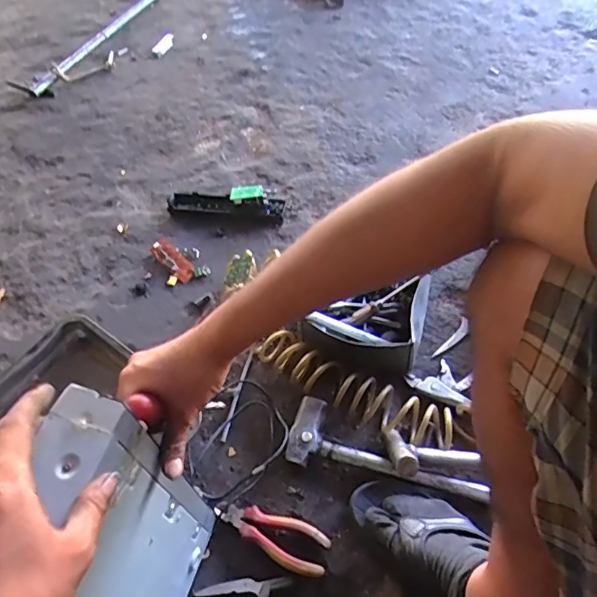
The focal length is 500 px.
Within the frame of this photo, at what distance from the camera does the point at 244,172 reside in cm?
119.9

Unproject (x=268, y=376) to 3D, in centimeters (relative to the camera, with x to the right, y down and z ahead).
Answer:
(-5.2, 13.4, 86.3)

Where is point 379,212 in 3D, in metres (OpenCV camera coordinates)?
(0.060, -0.063, 0.372)

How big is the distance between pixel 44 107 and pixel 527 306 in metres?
1.439

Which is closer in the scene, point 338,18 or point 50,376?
point 50,376

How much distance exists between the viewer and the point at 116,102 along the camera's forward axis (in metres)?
1.356

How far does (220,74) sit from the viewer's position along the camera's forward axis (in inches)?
55.56

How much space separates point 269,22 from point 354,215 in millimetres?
1407

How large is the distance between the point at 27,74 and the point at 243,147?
0.717 meters

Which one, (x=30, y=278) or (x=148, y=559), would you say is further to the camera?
(x=30, y=278)

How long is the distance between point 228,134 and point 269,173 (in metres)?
0.190

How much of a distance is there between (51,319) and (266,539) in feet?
1.958

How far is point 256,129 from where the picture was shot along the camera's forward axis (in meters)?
1.273

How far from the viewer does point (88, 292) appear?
101.5 centimetres

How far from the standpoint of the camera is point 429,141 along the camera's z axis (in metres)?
1.210

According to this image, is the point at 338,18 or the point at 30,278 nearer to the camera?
the point at 30,278

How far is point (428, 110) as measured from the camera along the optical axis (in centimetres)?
127.2

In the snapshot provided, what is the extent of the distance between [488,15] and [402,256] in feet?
4.898

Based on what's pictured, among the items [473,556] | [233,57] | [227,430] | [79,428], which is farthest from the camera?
[233,57]

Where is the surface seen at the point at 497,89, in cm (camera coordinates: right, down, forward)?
(51.8, -54.5, 130.5)

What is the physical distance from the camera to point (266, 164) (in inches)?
47.33

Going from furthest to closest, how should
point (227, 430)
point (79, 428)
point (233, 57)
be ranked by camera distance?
point (233, 57) > point (227, 430) > point (79, 428)

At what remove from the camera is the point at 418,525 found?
654 mm
